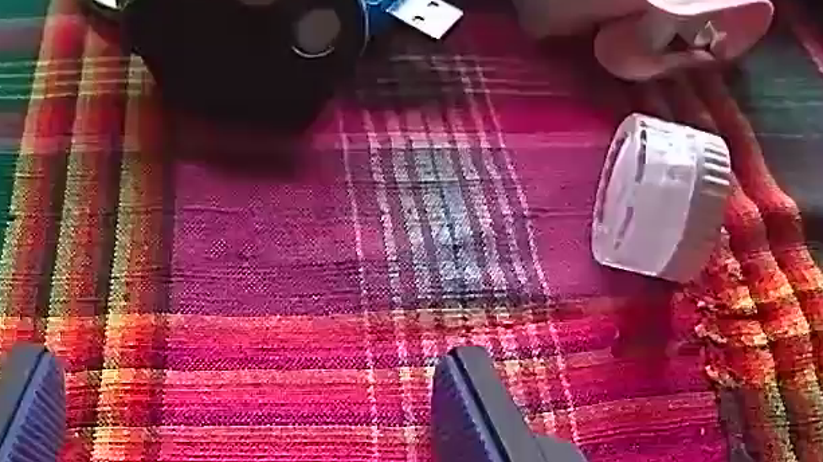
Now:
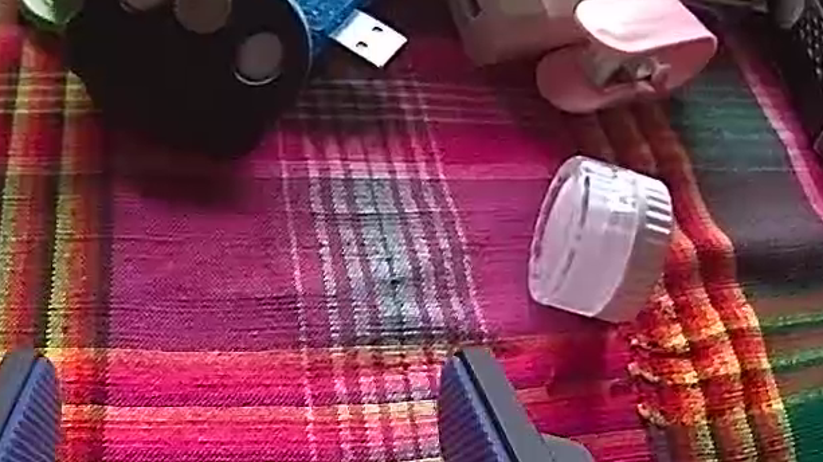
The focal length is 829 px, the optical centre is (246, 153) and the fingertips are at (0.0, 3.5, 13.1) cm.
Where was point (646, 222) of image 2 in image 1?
[704, 174]
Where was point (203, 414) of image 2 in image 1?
[263, 377]
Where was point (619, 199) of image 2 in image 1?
[676, 152]
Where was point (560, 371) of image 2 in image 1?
[624, 333]
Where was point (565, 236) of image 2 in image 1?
[623, 195]
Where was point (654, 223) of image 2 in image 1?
[711, 174]
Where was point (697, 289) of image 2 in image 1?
[764, 252]
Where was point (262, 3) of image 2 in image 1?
out of view
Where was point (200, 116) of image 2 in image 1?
[261, 91]
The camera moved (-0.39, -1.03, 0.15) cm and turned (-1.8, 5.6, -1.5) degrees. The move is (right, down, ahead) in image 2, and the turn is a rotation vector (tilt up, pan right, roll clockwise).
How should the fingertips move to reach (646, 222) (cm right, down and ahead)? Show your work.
In image 1: (704, 174)
Lens distortion: significant, but it mostly cancels in the depth
Without the rotation = (704, 174) rotated by (1.8, -5.6, 1.5) degrees = (603, 158)
Disparity in y = 158 − 222 = -64 px
Pixels from centre = 158 − 153 = 5 px
Depth = (focal length × move down − pixels from centre × move ahead) ÷ disparity = (829 × (-1.03) − 5 × 0.15) ÷ (-64) = (-853.87 − 0.75) ÷ (-64) = -854.62 ÷ (-64) = 13.4 cm
Right of the camera ≈ 7.1 cm
Down from the camera ≈ 1.2 cm
From the fingertips = (right, down, depth) − fingertips = (7.1, 1.2, 13.4) − (0.0, 3.5, 13.1) = (7.1, -2.3, 0.3) cm
Between the fingers? no
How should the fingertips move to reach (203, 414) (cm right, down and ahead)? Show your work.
In image 1: (263, 377)
Lens distortion: small
Without the rotation = (263, 377) rotated by (1.8, -5.6, 1.5) degrees = (177, 349)
Disparity in y = 349 − 414 = -65 px
Pixels from centre = 349 − 153 = 196 px
Depth = (focal length × move down − pixels from centre × move ahead) ÷ disparity = (829 × (-1.03) − 196 × 0.15) ÷ (-65) = (-853.87 − 29.4) ÷ (-65) = -883.27 ÷ (-65) = 13.6 cm
Right of the camera = (x − centre x) × depth ÷ focal length = (203 − 246) × 13.6 ÷ 829 = -0.7 cm
Down from the camera = (y − centre y) × depth ÷ focal length = (414 − 153) × 13.6 ÷ 829 = 4.3 cm
From the fingertips = (right, down, depth) − fingertips = (-0.7, 4.3, 13.6) − (0.0, 3.5, 13.1) = (-0.7, 0.8, 0.5) cm
Between the fingers? maybe
